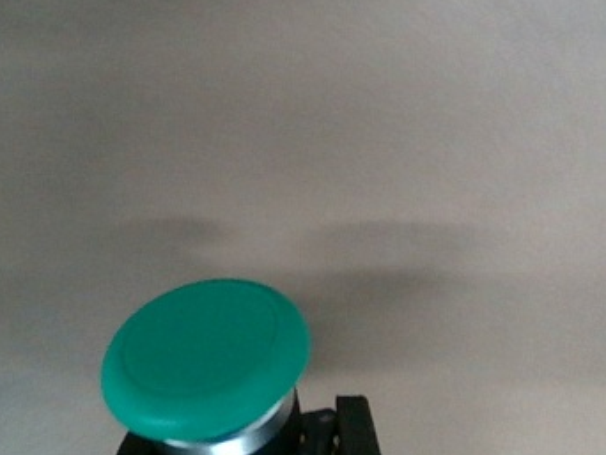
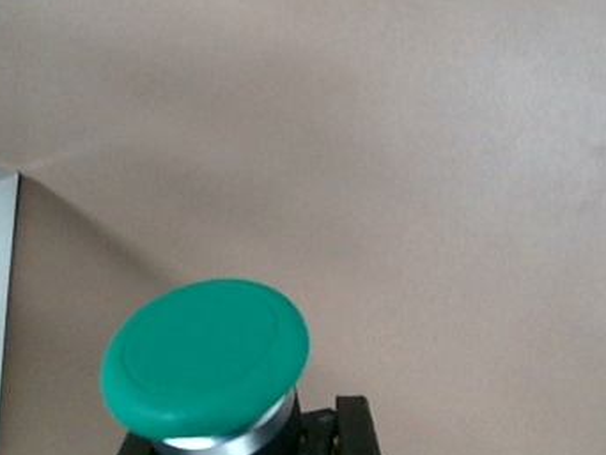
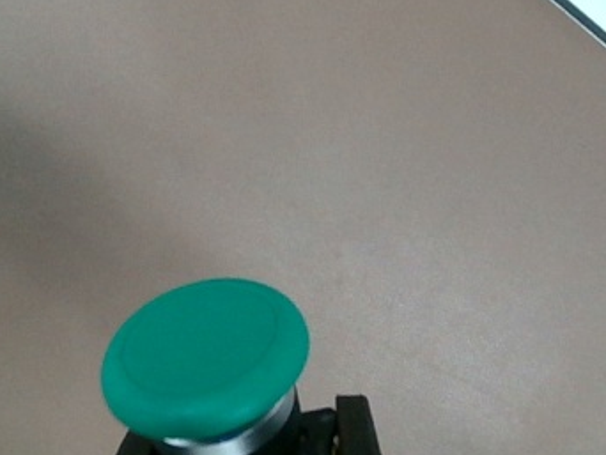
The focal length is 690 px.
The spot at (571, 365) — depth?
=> Looks like 0.420 m.
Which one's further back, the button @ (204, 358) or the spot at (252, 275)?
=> Probably the spot at (252, 275).
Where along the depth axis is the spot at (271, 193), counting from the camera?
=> I'd estimate 0.390 m.
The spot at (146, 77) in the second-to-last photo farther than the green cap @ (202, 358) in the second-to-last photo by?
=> The gap is 0.260 m.
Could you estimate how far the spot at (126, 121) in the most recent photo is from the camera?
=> About 0.377 m from the camera.
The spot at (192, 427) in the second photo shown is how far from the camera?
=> Its depth is about 0.117 m.
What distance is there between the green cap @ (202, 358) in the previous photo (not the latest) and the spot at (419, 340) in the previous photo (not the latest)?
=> About 0.294 m apart.
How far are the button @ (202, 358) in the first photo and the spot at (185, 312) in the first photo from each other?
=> ~0.013 m
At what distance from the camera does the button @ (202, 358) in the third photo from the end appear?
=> Depth: 0.126 m.
